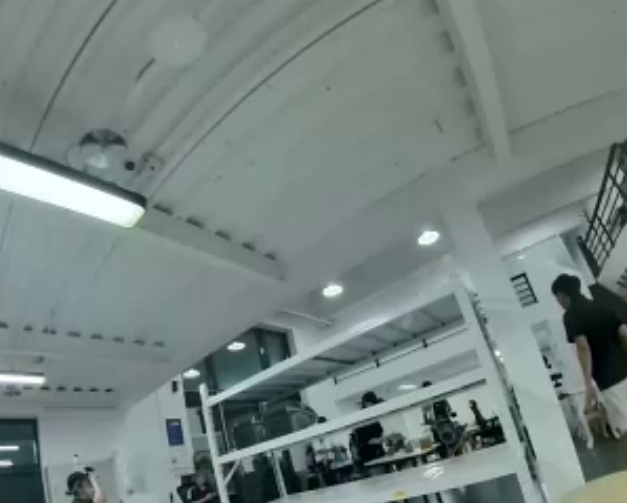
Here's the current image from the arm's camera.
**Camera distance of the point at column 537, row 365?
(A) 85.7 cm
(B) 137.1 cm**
B

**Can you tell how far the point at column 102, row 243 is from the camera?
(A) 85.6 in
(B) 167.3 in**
A

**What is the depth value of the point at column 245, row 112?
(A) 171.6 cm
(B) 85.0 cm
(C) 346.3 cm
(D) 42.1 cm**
A

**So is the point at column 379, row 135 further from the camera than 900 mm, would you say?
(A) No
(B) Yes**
B

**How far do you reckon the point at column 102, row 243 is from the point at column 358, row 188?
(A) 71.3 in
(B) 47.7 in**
A

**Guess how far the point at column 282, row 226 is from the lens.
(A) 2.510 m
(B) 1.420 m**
A

